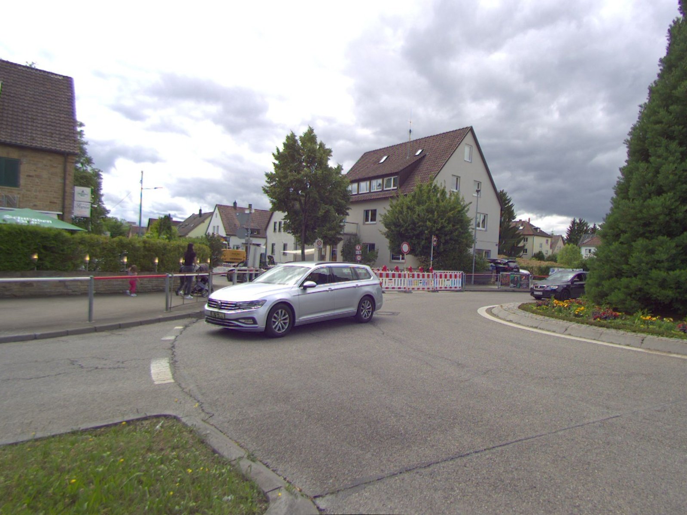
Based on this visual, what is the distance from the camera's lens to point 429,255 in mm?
26067

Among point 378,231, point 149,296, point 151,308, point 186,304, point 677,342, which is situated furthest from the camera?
point 378,231

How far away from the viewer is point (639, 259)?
10500mm

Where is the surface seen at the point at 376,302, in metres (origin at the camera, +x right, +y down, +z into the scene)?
(0.88, 1.14, 11.02)

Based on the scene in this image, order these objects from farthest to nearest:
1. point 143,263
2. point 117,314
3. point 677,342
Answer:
point 143,263 → point 117,314 → point 677,342

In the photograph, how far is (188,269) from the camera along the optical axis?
45.0 feet

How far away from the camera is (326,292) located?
951 cm

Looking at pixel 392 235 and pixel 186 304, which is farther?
pixel 392 235

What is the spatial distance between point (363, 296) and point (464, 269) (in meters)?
19.1

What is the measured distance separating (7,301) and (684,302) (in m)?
16.4

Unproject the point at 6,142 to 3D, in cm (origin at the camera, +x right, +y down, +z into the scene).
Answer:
(-1728, -568, 2250)

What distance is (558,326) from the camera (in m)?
9.40

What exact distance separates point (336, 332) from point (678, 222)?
9.08 m

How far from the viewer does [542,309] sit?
36.8 feet

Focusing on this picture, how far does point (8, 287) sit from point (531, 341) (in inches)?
535

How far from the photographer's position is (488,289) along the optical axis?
79.3 feet

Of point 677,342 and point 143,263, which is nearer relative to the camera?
point 677,342

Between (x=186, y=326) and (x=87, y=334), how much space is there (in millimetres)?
1754

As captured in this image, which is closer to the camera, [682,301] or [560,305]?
[682,301]

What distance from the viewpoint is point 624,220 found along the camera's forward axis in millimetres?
11620

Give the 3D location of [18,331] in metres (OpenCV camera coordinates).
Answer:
(-5.57, 1.23, 7.49)

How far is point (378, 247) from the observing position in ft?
121

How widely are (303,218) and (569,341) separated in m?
28.1
